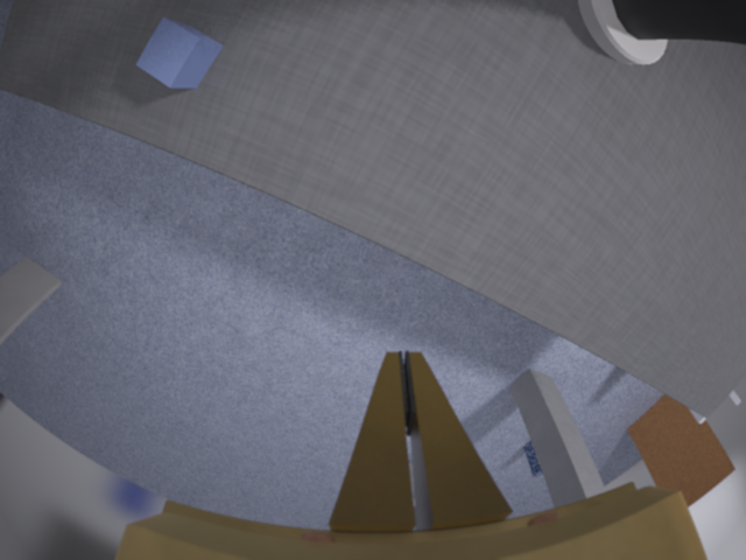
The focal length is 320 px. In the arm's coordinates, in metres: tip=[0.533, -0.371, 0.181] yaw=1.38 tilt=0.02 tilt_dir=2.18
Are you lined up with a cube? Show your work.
Cube: at (178, 54)
Where the gripper would land: (381, 207)
Error right in the picture ≈ -0.127 m
Error up in the picture ≈ 0.117 m
Picture right, in the arm's axes = (cos(yaw), sin(yaw)) = (cos(1.38), sin(1.38)) = (0.190, 0.982)
Picture up, in the arm's axes = (-sin(yaw), cos(yaw)) = (-0.982, 0.190)
Move = error right × picture right + error up × picture up = -0.127 × (0.190, 0.982) + 0.117 × (-0.982, 0.190) = (-0.139, -0.102) m
New position = tip + move = (0.533, -0.371) + (-0.139, -0.102) = (0.394, -0.473) m
Length of the move = √((-0.139)² + (-0.102)²) = 0.172 m
Lined up (within 0.02 m)? 0.172 ≥ 0.02, so no
